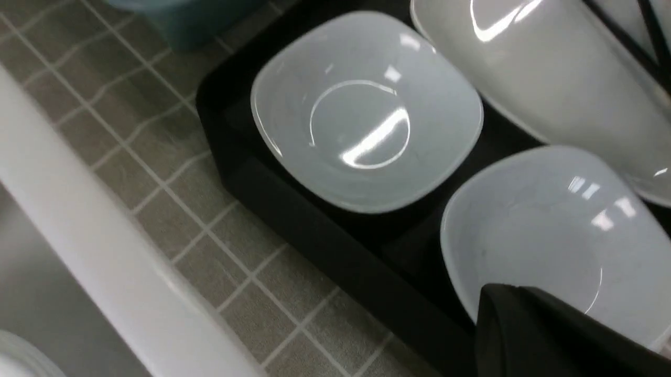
Distance (the surface at x=252, y=302, the surface at x=359, y=37) (millimeters) ... 172
camera range to the surface at x=462, y=90 (millimeters) ... 291
the surface at x=176, y=212 distance to camera (millimeters) ... 274
depth to the surface at x=196, y=175 (millimeters) ... 283
the surface at x=128, y=166 distance from viewpoint (millimeters) ... 282
